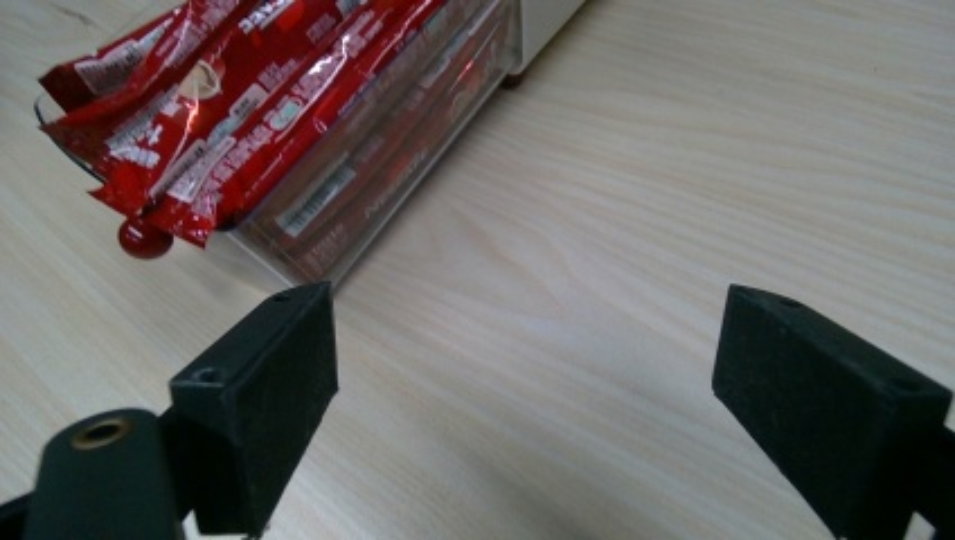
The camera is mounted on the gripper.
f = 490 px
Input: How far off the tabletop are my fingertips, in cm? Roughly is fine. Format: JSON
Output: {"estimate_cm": 7}
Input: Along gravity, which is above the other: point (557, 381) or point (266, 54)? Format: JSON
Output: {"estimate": "point (266, 54)"}
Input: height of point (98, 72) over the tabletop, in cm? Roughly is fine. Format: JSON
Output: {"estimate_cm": 6}
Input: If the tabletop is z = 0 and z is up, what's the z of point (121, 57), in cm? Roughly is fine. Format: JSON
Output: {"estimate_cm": 7}
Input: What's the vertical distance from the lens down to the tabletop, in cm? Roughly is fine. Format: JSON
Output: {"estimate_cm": 17}
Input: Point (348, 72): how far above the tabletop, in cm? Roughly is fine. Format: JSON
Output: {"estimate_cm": 7}
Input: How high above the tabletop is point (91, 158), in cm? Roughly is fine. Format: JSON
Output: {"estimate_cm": 6}
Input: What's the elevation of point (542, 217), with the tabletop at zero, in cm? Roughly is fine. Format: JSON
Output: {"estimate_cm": 0}
